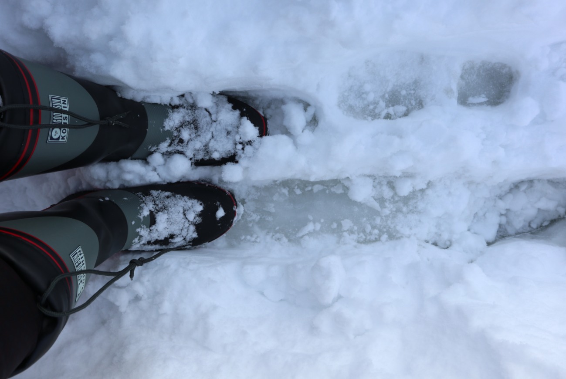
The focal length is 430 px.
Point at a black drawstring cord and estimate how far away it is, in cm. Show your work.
Pixel: (102, 289)
Opposite edges: (38, 307), (187, 246)
Size in pixels = √((187 - 38)² + (307 - 246)²) = 161 px
Actual size ≈ 18.5 cm
Distance from the camera = focal length × actual size / size in pixels = 430 × 18.5 / 161 = 49.4 cm
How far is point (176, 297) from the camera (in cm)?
62.2
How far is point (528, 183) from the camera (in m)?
0.728
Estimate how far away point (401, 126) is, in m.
0.657
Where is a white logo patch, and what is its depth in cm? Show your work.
Pixel: (79, 267)
Opposite edges: (78, 300), (79, 246)
Size in pixels = √((79 - 78)² + (300 - 246)²) = 54 px
Actual size ≈ 6.2 cm
Distance from the camera = focal length × actual size / size in pixels = 430 × 6.2 / 54 = 49.4 cm
